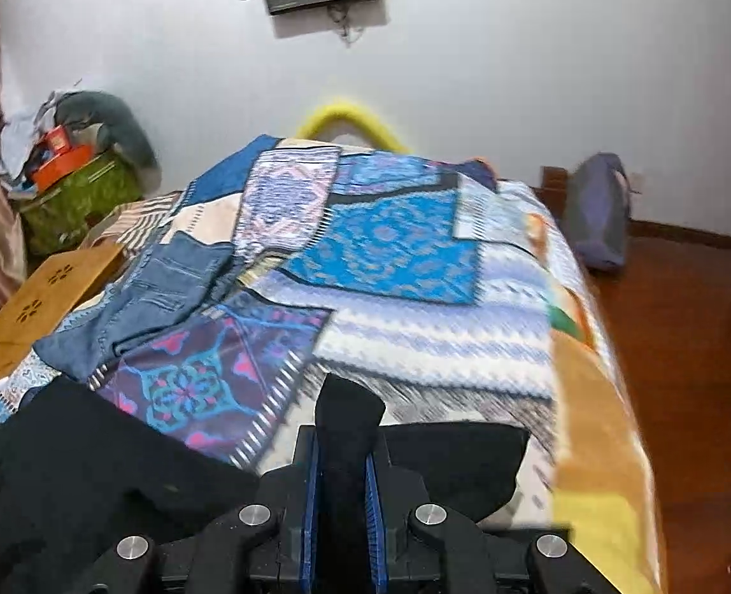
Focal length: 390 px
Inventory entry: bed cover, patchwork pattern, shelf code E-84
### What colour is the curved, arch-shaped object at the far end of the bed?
Yellow

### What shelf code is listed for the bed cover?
E-84

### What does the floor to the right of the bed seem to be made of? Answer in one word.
Wood

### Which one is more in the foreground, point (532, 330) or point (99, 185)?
point (532, 330)

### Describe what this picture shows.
A gripper holds a piece of black cloth over a bed with a patchwork-patterned cover, with folded jeans on the bed and a pale wall behind it.

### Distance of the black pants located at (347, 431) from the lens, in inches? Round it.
5

